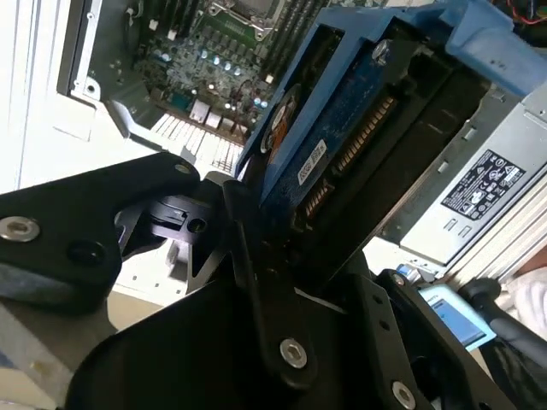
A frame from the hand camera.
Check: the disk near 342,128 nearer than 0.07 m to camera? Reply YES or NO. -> NO
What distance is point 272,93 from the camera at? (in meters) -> Somewhere near 0.416 m.
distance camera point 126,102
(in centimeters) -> Somewhere near 30.2 cm.
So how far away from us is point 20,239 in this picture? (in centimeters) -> 6.3 cm.
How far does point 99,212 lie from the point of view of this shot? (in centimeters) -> About 7.8 cm.
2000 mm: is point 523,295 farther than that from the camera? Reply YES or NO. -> NO
